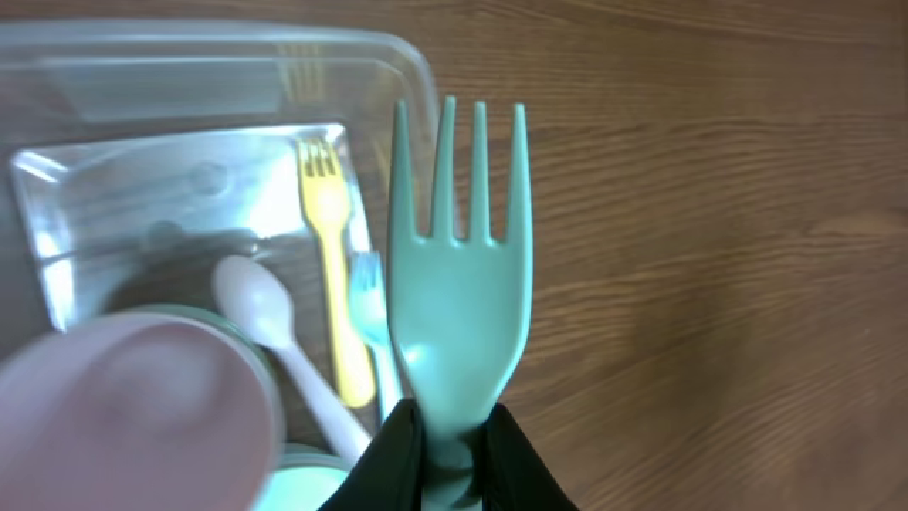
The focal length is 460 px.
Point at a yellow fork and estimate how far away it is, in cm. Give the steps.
Position in the image: (322, 185)
Edge pixels: (316, 139), (360, 406)
Span in the image = √((360 - 316)² + (406 - 139)²) = 271 px
Real span ≈ 16.3 cm
Depth = focal length · real span / span in the image = 460 · 16.3 / 271 = 27.7 cm
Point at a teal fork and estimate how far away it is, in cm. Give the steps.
Position in the image: (458, 278)
Edge pixels: (389, 301), (531, 301)
Span in the image = 531 - 389 = 142 px
Real span ≈ 2.7 cm
Depth = focal length · real span / span in the image = 460 · 2.7 / 142 = 8.7 cm
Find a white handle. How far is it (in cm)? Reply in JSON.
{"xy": [348, 437], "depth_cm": 28.1}
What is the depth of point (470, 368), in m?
0.087
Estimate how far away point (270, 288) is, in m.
0.260
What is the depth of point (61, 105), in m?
0.218
